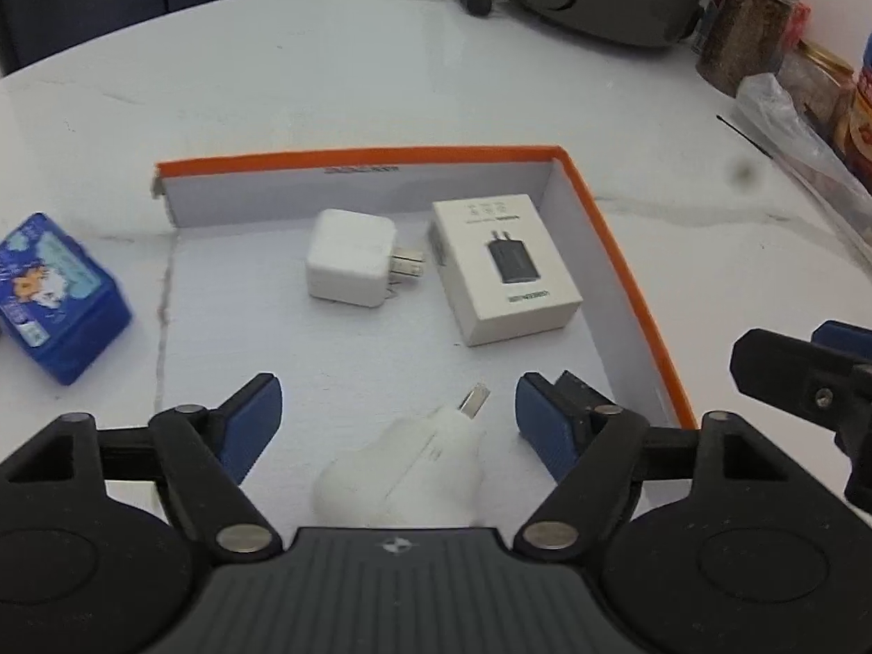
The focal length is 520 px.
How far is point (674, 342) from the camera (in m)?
0.27
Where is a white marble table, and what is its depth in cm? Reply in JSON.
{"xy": [333, 69], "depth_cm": 40.6}
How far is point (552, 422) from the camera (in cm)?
11.4
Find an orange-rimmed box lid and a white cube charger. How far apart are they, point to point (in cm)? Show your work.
Orange-rimmed box lid: pixel (625, 279), depth ~ 23.5 cm
White cube charger: pixel (353, 260), depth ~ 24.5 cm
Difference in the image plane ~ 13.1 cm
Depth difference = 24.5 - 23.5 = 1.0 cm
Total distance = sqrt(difference in the image plane**2 + depth difference**2) = sqrt(13.1**2 + 1.0**2) = 13.1 cm
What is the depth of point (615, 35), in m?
0.47
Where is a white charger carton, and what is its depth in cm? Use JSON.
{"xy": [502, 270], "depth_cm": 25.1}
